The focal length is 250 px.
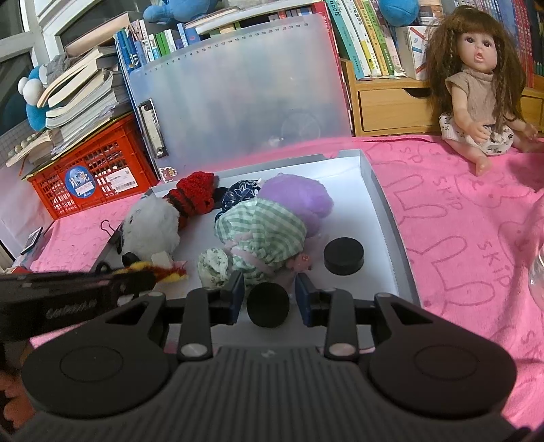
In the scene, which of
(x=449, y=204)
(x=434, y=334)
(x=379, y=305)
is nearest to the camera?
(x=434, y=334)

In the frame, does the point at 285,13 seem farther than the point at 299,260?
Yes

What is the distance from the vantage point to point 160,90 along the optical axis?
34.2cm

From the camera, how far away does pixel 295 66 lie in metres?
0.33

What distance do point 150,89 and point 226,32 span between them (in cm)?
14.9

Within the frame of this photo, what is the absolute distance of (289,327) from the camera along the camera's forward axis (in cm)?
16.9

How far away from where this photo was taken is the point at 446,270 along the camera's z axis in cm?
16.8

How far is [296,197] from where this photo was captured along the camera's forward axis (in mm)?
236

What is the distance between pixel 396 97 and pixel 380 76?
7.1cm

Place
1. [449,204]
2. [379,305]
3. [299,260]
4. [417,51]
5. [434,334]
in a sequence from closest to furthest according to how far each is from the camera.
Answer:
[434,334] < [379,305] < [299,260] < [449,204] < [417,51]

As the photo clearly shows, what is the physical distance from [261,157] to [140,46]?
281mm

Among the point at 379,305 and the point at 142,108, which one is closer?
the point at 379,305

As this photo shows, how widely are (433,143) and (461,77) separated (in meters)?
0.12

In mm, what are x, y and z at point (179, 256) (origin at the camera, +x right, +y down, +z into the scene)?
(-97, 44, 261)

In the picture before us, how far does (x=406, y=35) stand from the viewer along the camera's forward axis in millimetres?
289

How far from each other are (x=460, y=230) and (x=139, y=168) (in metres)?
0.48

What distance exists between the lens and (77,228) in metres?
0.41

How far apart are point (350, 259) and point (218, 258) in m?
0.10

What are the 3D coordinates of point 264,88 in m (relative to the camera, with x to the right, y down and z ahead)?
(-0.006, -0.191, 0.348)

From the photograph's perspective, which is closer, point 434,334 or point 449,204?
point 434,334

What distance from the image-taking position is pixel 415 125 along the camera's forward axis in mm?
356

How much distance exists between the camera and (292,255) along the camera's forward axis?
0.615ft

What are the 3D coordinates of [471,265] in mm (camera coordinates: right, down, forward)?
(173, 42, 162)
